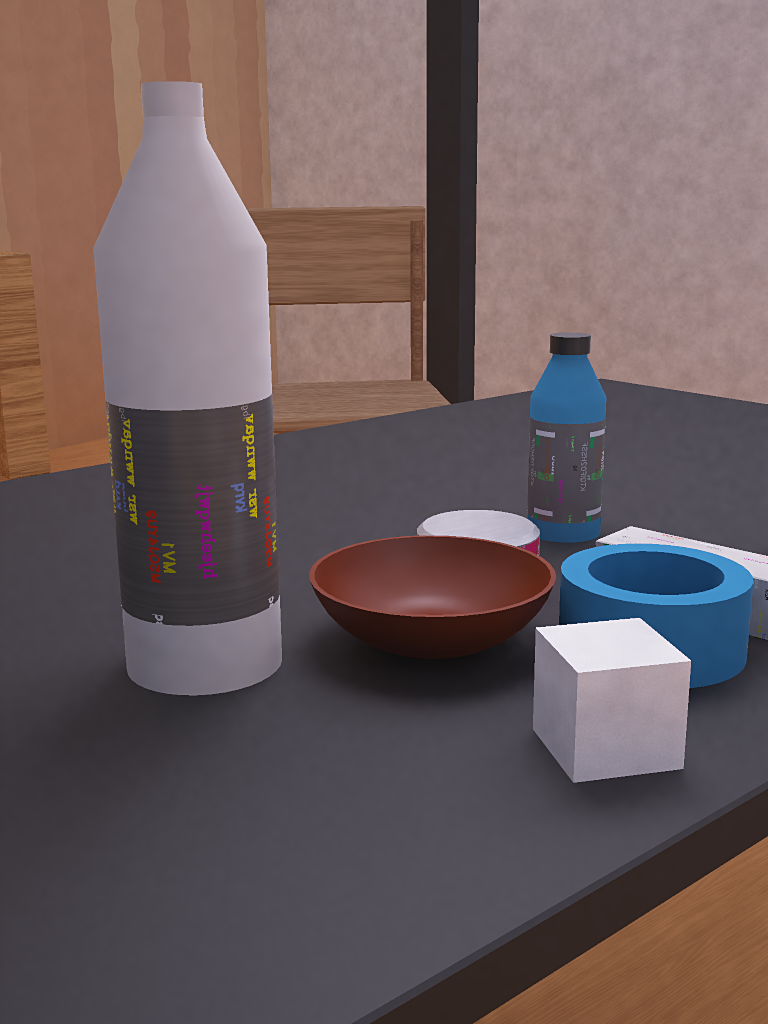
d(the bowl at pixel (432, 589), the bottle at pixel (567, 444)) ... 182 mm.
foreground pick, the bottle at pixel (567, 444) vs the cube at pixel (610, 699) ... The cube.
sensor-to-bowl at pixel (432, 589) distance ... 724 mm.
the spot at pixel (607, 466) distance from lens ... 1085 mm.
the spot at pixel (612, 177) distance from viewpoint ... 3756 mm.
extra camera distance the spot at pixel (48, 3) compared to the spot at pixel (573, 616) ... 3106 mm.
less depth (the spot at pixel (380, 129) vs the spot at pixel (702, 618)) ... The spot at pixel (702, 618).
